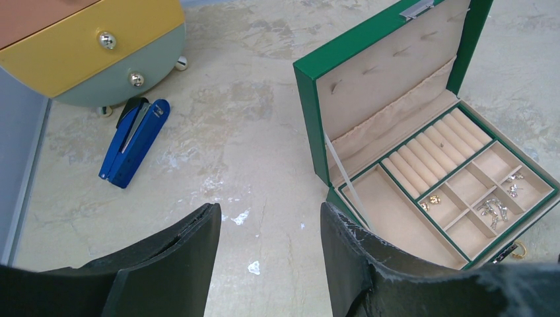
Q: I'd like to know the distance between pixel (22,102) and pixel (102,39). Give it in cm.
A: approximately 27.5 centimeters
Q: depth check: pixel (22,102) vs pixel (102,39), which is farther
A: pixel (22,102)
Q: Guess how far pixel (129,235) is from the lens. Give it in cm.
A: approximately 40.2 centimeters
Q: Work out which of pixel (136,101) and pixel (537,237) is closer to the camera.
A: pixel (537,237)
Q: Is the separation between pixel (28,63) and the camera under 15 centimeters? Write 1 for yes and 0 for no.
A: 0
